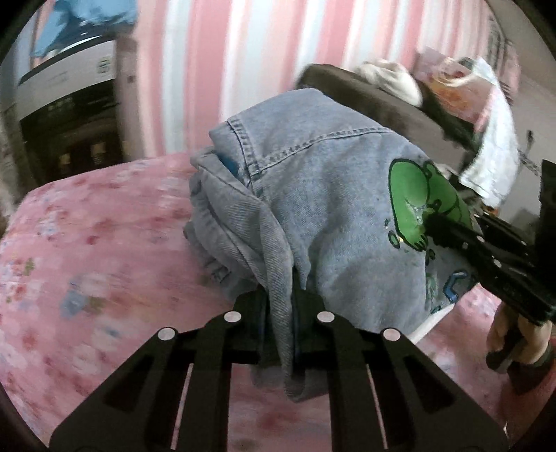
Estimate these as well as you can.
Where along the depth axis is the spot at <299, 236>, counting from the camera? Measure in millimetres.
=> ~118 millimetres
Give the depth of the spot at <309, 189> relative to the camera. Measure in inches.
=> ~5.0 inches
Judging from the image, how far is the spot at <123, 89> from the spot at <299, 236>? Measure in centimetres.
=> ~60.1 centimetres
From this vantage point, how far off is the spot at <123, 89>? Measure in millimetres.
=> ~369 millimetres
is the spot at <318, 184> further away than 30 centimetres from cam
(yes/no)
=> no
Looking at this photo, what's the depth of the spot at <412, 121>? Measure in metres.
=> ~0.505 metres
